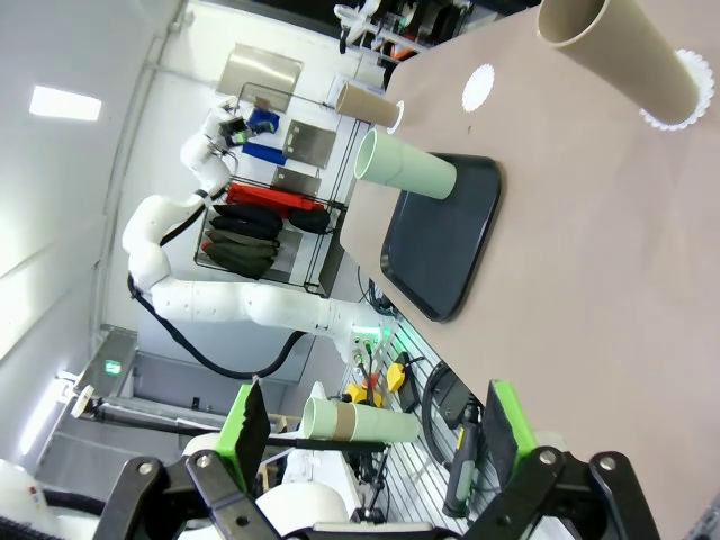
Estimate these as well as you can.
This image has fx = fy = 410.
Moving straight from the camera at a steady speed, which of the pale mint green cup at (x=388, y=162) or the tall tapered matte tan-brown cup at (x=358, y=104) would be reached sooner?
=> the pale mint green cup
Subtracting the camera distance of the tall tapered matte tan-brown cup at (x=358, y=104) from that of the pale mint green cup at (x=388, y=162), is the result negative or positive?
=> negative
